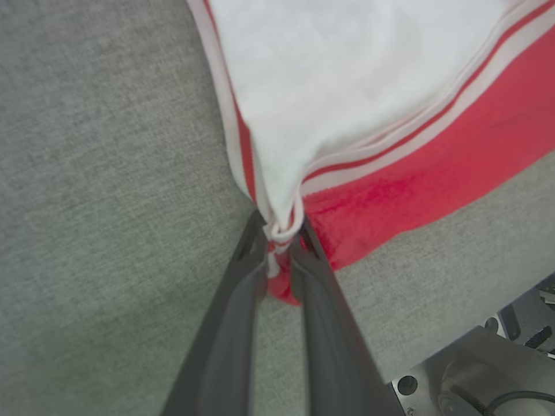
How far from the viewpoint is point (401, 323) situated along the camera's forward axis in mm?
124

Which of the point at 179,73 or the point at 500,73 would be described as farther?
the point at 500,73

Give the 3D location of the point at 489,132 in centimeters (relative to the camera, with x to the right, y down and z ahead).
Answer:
(8.5, -3.0, 11.2)

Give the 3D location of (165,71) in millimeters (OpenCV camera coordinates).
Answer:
(-35, -42, 83)

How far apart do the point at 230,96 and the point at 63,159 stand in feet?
0.179

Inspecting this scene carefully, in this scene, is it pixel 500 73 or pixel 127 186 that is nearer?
pixel 127 186

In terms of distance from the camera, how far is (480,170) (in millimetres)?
116

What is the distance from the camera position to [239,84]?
88 mm

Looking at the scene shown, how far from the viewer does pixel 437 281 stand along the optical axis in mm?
123

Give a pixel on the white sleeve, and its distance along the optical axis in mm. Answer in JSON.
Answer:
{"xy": [337, 75], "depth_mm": 92}

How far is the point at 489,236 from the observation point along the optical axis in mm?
125

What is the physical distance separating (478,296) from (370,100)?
0.105 metres

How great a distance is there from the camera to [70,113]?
79 mm

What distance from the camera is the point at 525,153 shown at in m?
0.121

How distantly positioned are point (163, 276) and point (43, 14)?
8.7 cm

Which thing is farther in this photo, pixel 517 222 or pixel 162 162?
pixel 517 222

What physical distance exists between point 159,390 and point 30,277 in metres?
0.060

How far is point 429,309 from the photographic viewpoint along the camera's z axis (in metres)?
0.126
